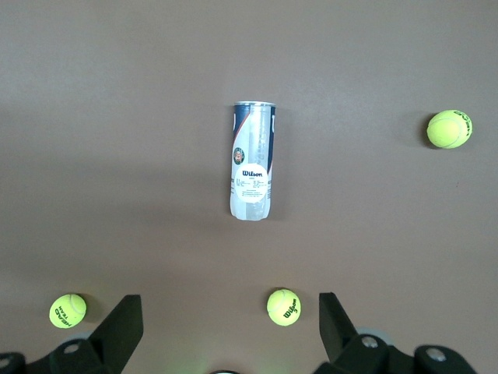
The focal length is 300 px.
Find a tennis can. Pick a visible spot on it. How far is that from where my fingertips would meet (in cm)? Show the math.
Where the fingertips would meet: at (230, 298), depth ≈ 16.4 cm
Tennis can: at (253, 159), depth ≈ 52.1 cm
Forward = object depth − fingertip depth = 52.1 − 16.4 = 35.7 cm
Right of the fingertips ≈ 1.5 cm
Down from the fingertips ≈ -11.0 cm
Distance = √(forward² + right² + down²) = √(35.7² + 1.5² + (-11.0)²) = 37.4 cm
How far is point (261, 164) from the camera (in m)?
0.525
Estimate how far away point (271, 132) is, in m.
0.529
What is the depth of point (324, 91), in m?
0.560
